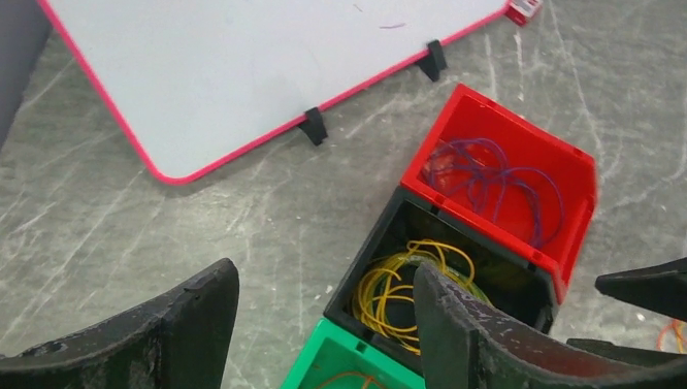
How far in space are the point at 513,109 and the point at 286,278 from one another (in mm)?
313

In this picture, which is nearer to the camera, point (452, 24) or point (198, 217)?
point (198, 217)

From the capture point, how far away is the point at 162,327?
86 millimetres

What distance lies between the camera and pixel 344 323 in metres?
0.309

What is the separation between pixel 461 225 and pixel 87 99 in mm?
369

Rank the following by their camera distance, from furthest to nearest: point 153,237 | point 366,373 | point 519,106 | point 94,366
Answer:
1. point 519,106
2. point 153,237
3. point 366,373
4. point 94,366

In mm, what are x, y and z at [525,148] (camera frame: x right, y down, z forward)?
(169, -43, 414)

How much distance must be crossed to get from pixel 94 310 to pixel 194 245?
0.095 m

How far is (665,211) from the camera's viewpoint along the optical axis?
48.1cm

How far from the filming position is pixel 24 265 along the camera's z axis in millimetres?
368

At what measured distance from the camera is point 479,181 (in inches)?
17.92

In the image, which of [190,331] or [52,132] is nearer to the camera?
[190,331]

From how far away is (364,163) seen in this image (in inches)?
17.67

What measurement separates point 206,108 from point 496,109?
256 millimetres

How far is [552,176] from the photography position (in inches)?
16.71

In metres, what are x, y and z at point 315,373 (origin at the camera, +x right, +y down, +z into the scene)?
(-0.024, 0.148, 0.364)

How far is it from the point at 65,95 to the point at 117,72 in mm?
116

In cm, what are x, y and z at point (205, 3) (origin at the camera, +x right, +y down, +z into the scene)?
(-11.2, -15.6, 36.9)

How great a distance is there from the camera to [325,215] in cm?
42.2

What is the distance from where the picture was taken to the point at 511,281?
370mm

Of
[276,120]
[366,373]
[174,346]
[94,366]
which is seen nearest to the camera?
[94,366]

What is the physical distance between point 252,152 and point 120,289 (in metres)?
0.170

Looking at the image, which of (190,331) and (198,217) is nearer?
(190,331)
